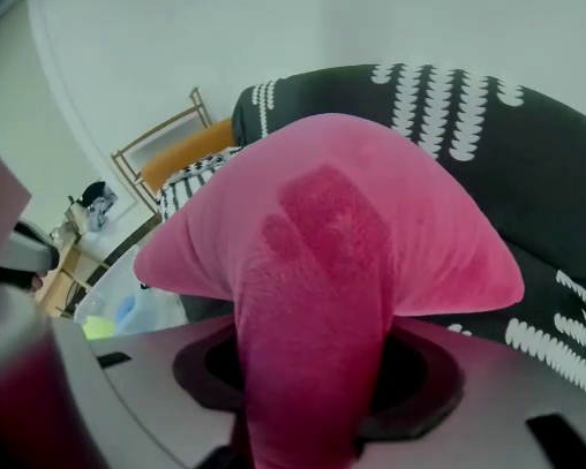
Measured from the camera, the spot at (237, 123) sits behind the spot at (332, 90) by 431 mm.
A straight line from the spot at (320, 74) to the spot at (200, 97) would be 1076 mm long.
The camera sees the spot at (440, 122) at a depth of 226 mm.
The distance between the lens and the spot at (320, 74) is 390 mm.
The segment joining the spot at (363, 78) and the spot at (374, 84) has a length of 34 mm.
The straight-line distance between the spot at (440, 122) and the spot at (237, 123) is 896 mm.
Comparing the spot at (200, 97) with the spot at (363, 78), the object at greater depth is the spot at (200, 97).
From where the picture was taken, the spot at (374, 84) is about 293 mm away.
